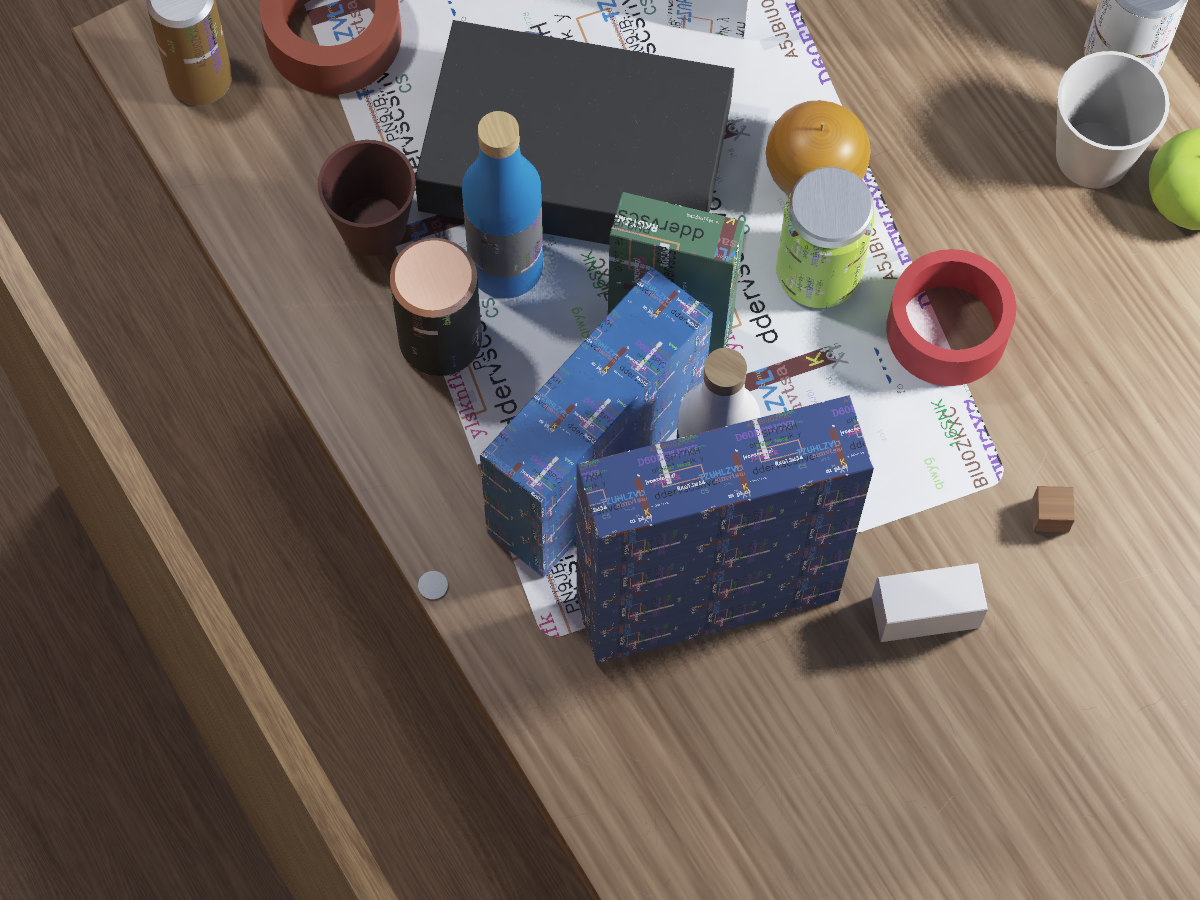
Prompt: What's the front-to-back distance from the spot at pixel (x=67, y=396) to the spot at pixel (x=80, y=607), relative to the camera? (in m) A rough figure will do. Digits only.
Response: 1.3

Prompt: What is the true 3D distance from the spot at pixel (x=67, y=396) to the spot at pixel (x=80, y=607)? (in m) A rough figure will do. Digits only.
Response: 1.3

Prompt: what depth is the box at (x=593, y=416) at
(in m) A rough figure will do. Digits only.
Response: 2.0

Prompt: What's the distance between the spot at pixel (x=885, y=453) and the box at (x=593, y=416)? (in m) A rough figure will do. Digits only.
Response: 0.3

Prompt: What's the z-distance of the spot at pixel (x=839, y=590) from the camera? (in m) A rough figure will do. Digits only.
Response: 2.2

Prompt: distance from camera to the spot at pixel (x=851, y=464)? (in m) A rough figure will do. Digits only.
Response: 1.9

